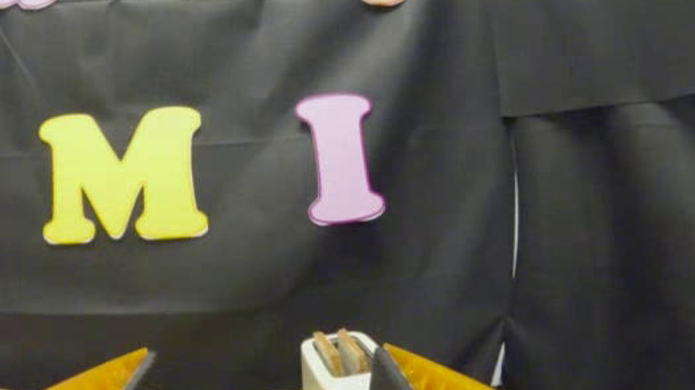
The camera sees the spot at (555, 306) at a depth of 35.2 in.
Measured from the camera, the closer of the spot at (191, 12) and the spot at (524, 176) is the spot at (191, 12).
In camera coordinates, the spot at (89, 154) has a depth of 30.7 in.
The z-distance from the camera to the spot at (536, 233) is 38.2 in.
The distance between the lens and the spot at (450, 188) is 39.6 in.
Taking depth into account, the spot at (524, 176) and the spot at (555, 306) are 14.4 in apart.
The camera depth at the spot at (416, 261) is 38.6 in.
